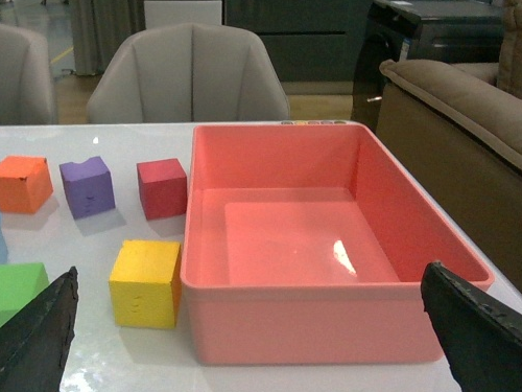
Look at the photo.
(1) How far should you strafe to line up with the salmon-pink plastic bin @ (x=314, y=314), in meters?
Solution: 0.084 m to the right
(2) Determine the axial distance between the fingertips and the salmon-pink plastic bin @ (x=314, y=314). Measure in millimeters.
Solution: 159 mm
